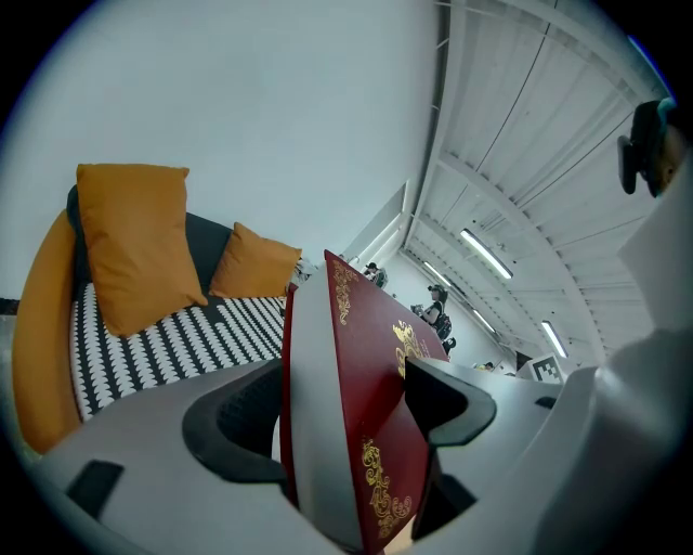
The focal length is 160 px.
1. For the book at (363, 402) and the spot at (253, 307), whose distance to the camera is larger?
spot at (253, 307)
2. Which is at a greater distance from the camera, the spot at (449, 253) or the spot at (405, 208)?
spot at (449, 253)
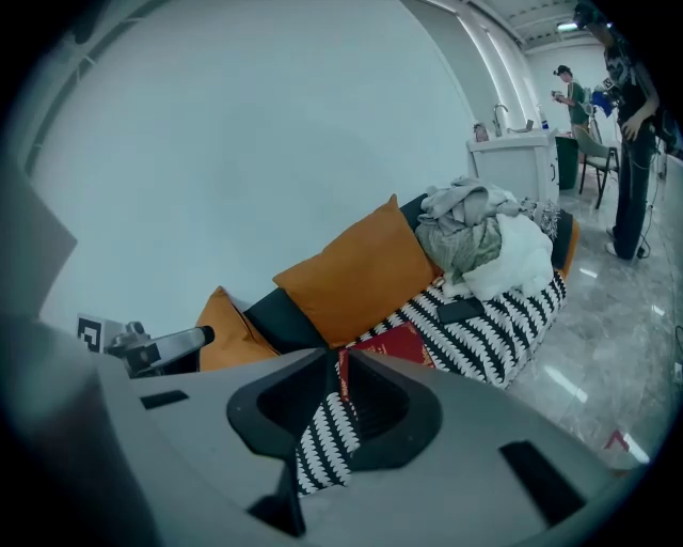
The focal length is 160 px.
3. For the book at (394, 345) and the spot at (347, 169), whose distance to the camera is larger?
spot at (347, 169)
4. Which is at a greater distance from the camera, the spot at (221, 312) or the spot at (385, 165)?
spot at (385, 165)
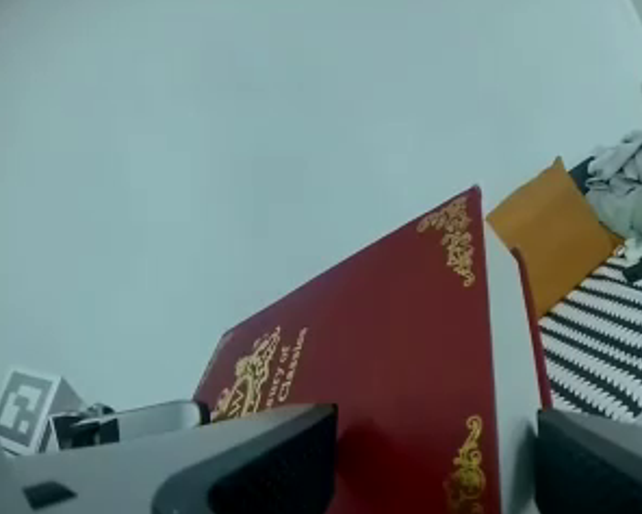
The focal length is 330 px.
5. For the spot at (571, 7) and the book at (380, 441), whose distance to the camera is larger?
spot at (571, 7)
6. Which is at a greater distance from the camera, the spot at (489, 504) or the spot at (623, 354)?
spot at (623, 354)
